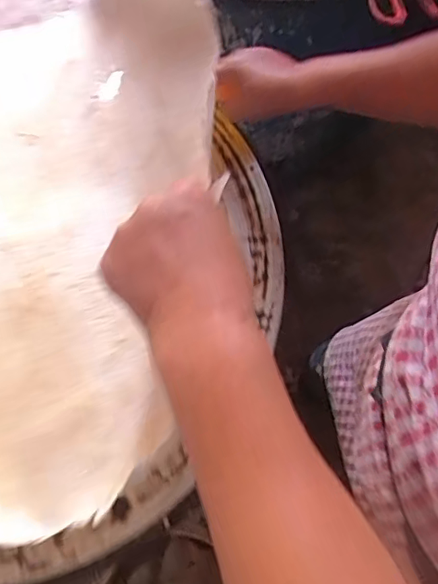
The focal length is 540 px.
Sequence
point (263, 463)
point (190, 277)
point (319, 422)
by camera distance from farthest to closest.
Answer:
1. point (319, 422)
2. point (190, 277)
3. point (263, 463)

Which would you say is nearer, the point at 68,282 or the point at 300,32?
the point at 68,282

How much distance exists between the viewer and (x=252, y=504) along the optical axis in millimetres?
229

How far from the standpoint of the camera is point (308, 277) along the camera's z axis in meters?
1.379

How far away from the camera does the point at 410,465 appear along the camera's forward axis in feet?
1.106

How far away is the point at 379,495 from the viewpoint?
1.506 ft

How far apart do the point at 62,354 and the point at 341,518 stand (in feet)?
0.872

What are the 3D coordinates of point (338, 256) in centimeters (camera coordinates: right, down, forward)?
(31.4, -9.4, 141.4)

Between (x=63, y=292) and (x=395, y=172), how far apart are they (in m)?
1.189

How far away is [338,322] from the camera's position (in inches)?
55.36

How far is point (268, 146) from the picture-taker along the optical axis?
3.599 feet

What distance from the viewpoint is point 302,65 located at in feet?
1.707

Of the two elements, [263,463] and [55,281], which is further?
[55,281]

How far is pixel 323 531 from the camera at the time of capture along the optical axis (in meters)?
0.226

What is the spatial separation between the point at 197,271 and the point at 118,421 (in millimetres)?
152

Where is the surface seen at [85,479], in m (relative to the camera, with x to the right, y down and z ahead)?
(-0.092, 0.129, 0.376)

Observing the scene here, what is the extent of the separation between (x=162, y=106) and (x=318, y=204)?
0.995m

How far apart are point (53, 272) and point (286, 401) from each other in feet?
0.913

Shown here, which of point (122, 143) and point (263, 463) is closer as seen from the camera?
point (263, 463)

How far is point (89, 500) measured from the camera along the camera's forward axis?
0.366 metres

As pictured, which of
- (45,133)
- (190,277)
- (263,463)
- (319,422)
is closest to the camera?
(263,463)

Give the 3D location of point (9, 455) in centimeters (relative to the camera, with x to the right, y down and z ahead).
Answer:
(-16.1, 12.5, 41.5)

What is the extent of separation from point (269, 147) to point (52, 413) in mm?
828
